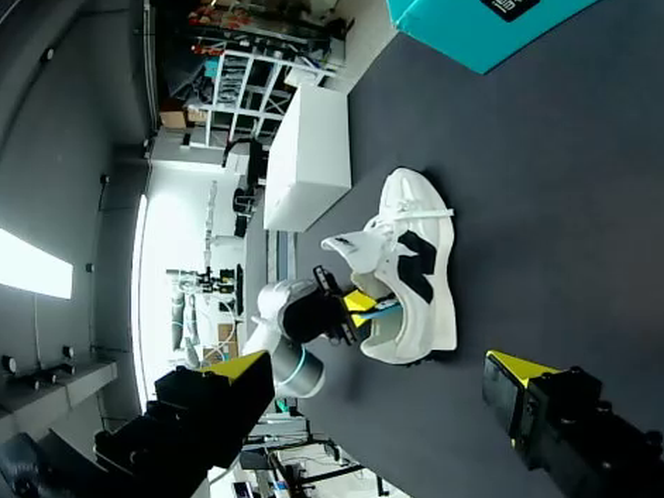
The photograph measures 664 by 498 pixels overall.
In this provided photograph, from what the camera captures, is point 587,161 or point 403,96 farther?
point 403,96

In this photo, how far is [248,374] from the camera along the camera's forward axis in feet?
0.315

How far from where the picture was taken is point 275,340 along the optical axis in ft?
1.843

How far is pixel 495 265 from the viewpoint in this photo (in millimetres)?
317

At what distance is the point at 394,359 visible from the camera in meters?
0.350

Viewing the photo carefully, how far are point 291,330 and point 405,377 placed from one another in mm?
212

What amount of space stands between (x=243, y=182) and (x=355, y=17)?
2609mm

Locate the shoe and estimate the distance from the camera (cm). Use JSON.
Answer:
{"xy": [403, 265], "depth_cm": 36.9}

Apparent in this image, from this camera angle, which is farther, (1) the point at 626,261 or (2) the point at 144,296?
(2) the point at 144,296

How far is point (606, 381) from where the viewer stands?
0.546 feet

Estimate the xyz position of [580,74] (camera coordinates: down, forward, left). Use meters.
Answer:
(-0.196, 0.193, -0.259)

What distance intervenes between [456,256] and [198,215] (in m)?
4.869

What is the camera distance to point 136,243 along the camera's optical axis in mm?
4165

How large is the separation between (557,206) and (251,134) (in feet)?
16.536

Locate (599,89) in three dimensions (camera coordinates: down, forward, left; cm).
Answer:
(-16.9, 17.5, -26.5)

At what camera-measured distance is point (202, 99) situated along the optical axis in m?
3.472

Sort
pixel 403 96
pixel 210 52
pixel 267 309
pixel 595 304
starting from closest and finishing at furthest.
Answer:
pixel 595 304
pixel 403 96
pixel 267 309
pixel 210 52

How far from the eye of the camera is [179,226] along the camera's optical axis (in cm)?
446.2
